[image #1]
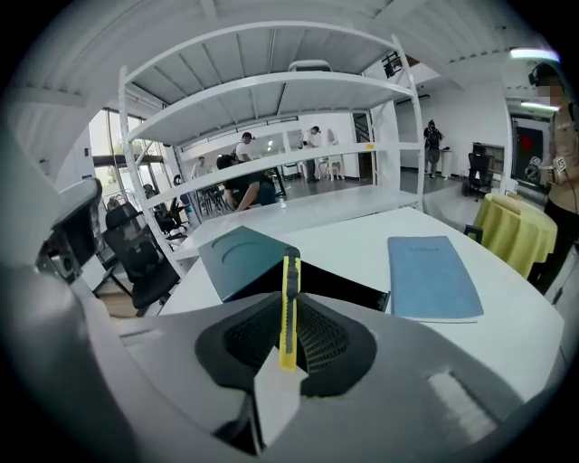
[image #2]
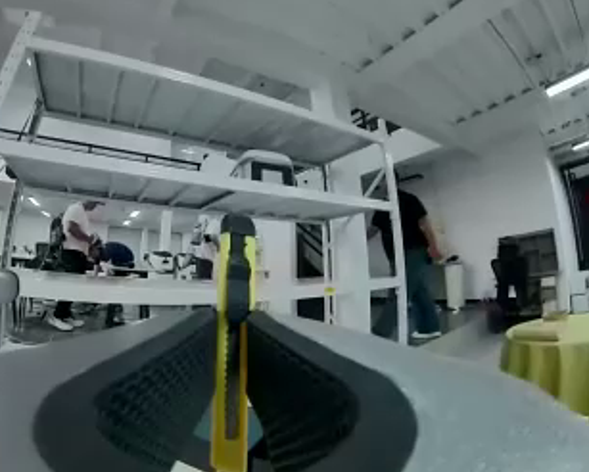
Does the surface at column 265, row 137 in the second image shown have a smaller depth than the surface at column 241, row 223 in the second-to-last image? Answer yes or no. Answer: no
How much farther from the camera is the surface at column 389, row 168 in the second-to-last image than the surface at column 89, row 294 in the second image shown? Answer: 46.4 centimetres
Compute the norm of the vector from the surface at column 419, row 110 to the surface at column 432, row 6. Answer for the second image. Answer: 151.3 centimetres
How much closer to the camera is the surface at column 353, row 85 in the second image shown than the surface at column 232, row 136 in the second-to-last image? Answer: 253.2 centimetres
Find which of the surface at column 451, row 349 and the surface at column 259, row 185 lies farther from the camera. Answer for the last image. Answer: the surface at column 451, row 349
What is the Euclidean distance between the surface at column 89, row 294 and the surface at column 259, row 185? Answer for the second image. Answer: 72.7 centimetres
